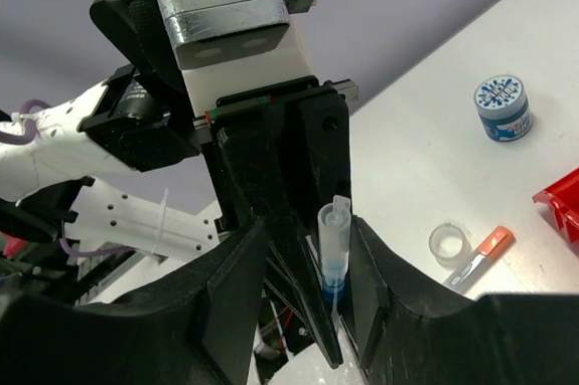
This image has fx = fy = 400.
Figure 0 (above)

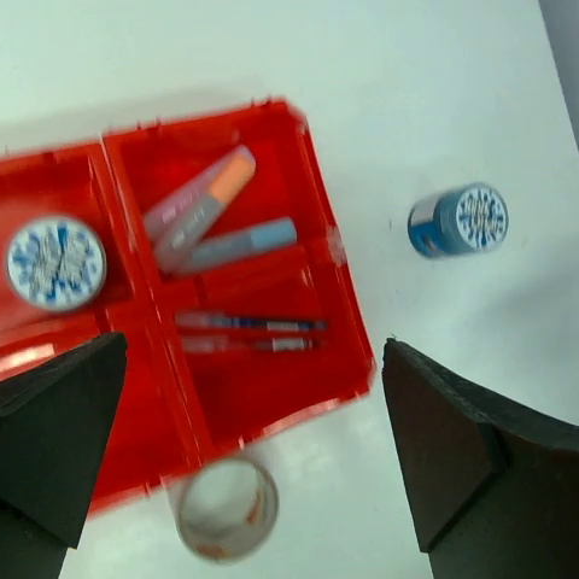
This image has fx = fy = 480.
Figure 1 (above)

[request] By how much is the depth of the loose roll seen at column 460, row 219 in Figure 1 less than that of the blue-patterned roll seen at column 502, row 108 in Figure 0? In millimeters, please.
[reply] 89 millimeters.
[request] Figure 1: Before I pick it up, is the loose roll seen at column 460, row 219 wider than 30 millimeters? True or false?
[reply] True.
